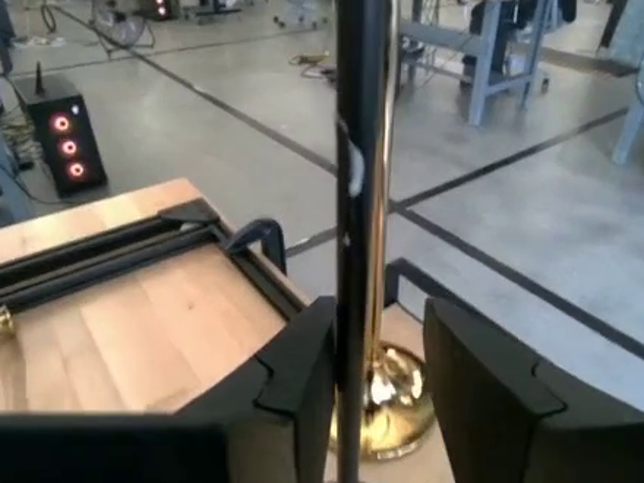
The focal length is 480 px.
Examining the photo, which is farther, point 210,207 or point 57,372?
point 210,207

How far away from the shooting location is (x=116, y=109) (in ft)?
11.35

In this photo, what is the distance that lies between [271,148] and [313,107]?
29.24 inches

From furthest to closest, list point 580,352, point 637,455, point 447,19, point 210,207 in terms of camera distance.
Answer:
point 447,19 > point 580,352 > point 210,207 > point 637,455

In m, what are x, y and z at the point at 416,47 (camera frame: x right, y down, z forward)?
(0.719, -1.474, 3.559)

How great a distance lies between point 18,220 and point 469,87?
320.1cm

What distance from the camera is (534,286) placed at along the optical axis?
1.78m

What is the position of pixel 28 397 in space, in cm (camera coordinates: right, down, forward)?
(-25.0, 13.3, 41.4)

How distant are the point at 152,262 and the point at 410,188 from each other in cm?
201.0

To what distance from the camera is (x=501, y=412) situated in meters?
0.07

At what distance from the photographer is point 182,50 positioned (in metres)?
4.83

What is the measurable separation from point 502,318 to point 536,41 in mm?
2419

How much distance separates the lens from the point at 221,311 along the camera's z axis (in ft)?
1.63

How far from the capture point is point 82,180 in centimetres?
243.2

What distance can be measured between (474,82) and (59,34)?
14.943ft

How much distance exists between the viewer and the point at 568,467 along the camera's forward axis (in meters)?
0.05

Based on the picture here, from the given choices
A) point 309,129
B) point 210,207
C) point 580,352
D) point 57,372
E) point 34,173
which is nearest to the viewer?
point 57,372

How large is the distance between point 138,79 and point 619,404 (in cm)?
449.9

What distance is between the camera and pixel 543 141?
2912mm

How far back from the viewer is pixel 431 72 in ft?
12.28

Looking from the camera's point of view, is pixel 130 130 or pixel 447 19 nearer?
pixel 130 130

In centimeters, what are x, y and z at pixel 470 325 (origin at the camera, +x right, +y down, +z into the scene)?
(2.8, 1.6, 8.7)

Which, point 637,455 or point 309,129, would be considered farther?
point 309,129
